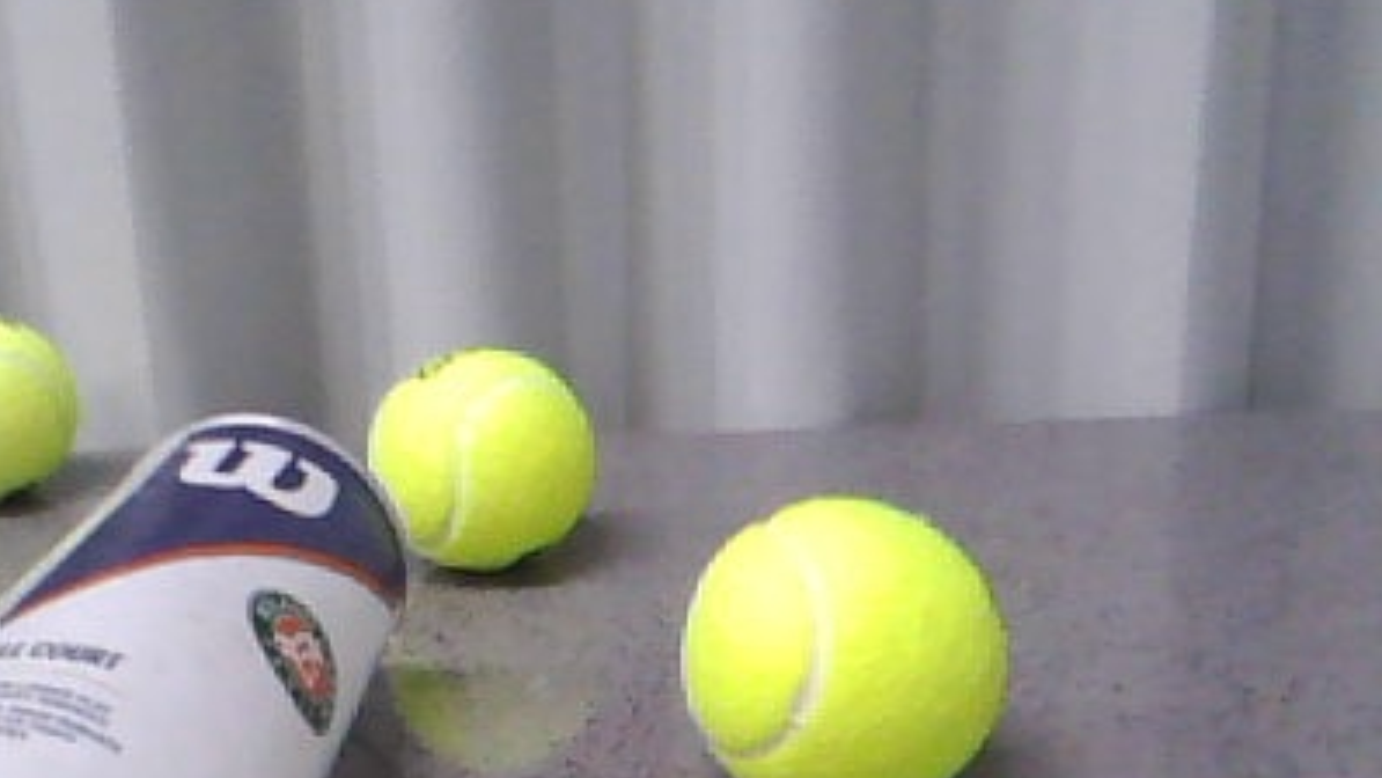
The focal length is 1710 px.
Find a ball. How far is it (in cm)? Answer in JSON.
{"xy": [477, 453], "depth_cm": 48.6}
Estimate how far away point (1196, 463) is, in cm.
58.9
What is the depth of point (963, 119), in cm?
66.1
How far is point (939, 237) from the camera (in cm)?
67.7
